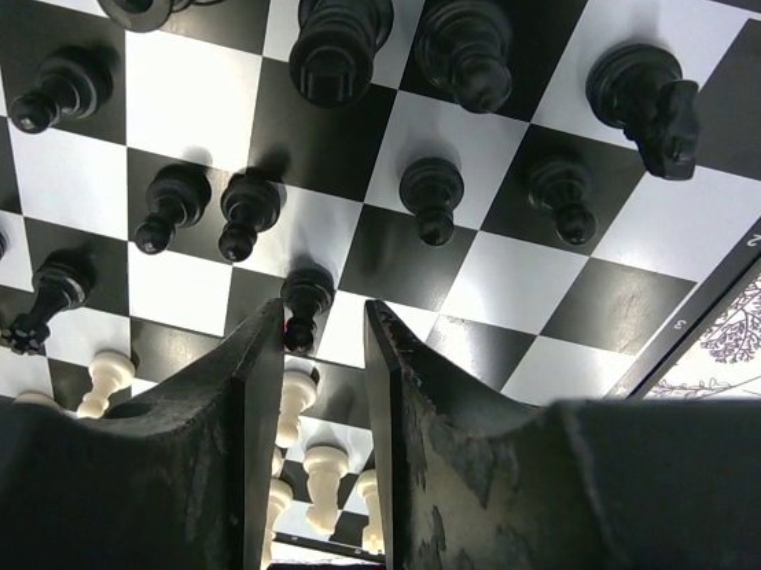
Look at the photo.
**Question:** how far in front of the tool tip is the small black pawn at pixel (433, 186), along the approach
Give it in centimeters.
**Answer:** Roughly 1.2 centimeters

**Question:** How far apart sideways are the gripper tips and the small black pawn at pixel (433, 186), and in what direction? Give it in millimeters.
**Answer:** 27 millimeters to the right

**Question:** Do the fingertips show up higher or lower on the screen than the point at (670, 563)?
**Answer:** Higher

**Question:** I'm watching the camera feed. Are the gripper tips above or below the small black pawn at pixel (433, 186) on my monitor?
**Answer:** Below

